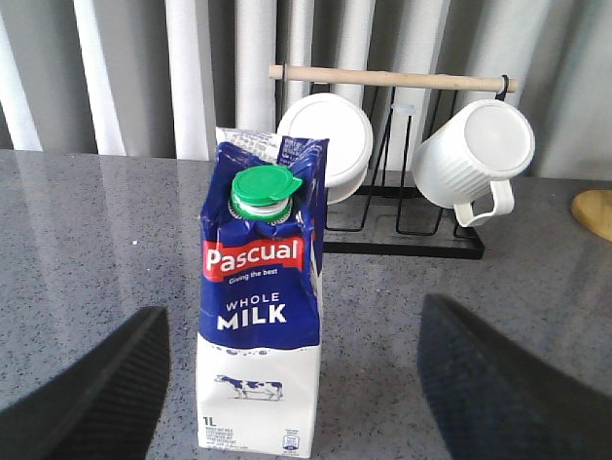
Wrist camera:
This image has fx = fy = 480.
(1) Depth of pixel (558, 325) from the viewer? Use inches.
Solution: Approx. 17 in.
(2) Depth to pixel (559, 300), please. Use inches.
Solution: Approx. 19 in.
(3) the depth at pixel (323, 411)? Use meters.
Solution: Approx. 0.35 m.
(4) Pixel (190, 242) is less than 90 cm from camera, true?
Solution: Yes.
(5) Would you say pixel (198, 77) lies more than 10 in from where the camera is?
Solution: Yes.
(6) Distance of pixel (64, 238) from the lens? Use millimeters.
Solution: Approx. 501 mm.
